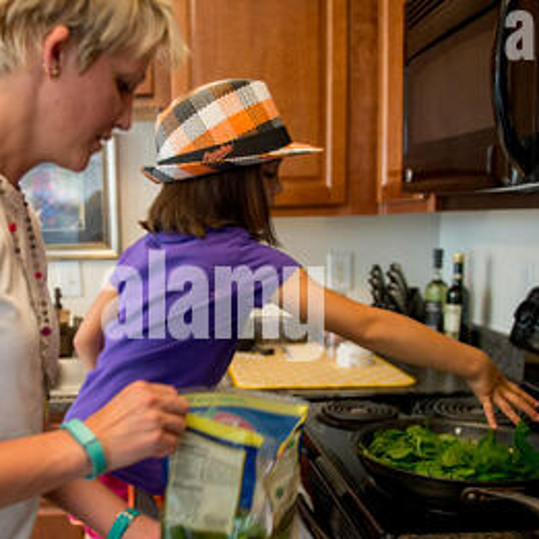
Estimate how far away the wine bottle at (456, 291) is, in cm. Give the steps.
Endpoints: (459, 253), (452, 338)
True size ≈ 26.6 cm
Size in the image = √((459 − 452)² + (338 − 253)²) = 85 px
Focal length ≈ 660 px
Distance = focal length × true size ÷ size in the image = 660 × 26.6 ÷ 85 = 206.5 cm
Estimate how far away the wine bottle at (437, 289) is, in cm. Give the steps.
Endpoints: (439, 247), (434, 329)
True size ≈ 27.3 cm
Size in the image = √((439 − 434)² + (329 − 247)²) = 82 px
Distance = focal length × true size ÷ size in the image = 660 × 27.3 ÷ 82 = 219.7 cm
